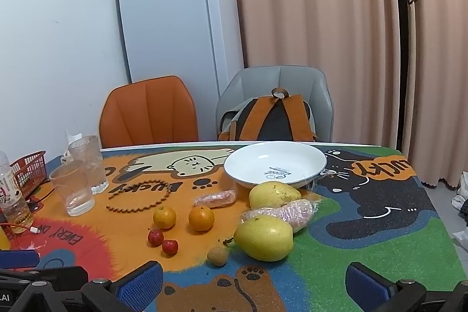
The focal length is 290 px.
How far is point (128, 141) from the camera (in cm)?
127.2
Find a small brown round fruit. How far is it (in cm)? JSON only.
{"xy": [218, 255], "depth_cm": 37.7}
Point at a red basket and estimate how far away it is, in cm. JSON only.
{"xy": [23, 168], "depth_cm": 59.2}
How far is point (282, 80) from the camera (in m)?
1.082
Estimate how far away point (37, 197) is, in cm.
62.5
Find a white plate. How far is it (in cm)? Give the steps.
Pixel: (290, 162)
Edges: (224, 164), (325, 164)
Span in pixels = 325 − 224 = 101 px
Actual span ≈ 20.2 cm
Depth = focal length × actual span / span in pixels = 290 × 20.2 / 101 = 58.0 cm
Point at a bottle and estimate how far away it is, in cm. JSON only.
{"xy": [19, 212], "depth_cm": 47.6}
